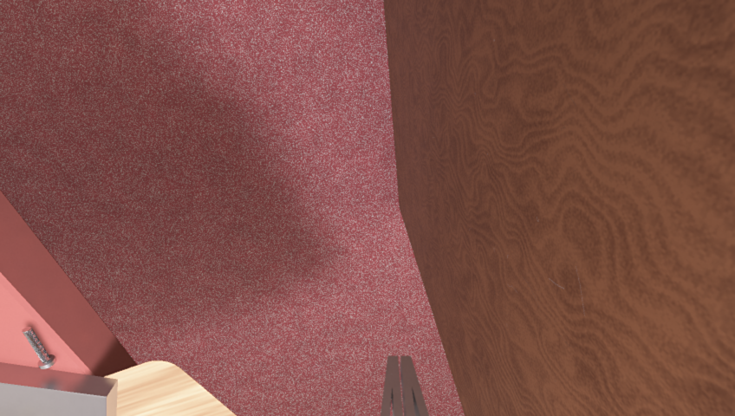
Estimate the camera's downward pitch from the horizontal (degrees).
60
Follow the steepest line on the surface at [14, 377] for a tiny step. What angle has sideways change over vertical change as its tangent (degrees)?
0
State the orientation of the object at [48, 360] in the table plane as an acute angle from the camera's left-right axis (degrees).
85
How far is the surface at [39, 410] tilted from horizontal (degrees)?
0
